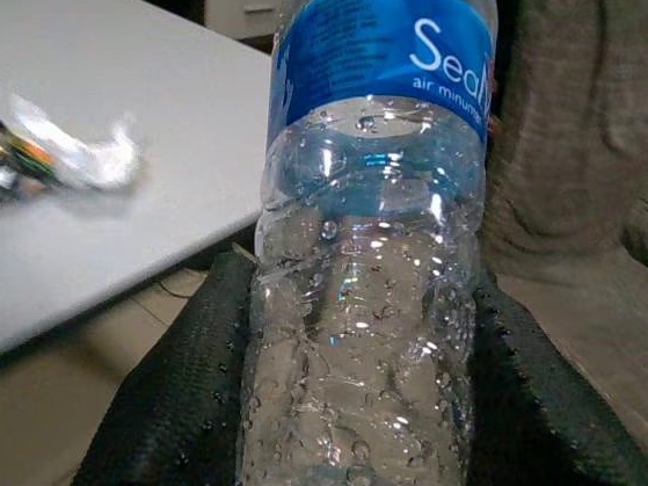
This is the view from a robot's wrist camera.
Question: Estimate, in the real 3D scene, the distance from pixel (510, 411) to the white table at (78, 106). It may not be in the frame, in which case answer NOT_FOUND.
Answer: 413 mm

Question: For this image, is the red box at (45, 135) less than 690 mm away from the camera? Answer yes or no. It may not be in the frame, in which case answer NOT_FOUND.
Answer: NOT_FOUND

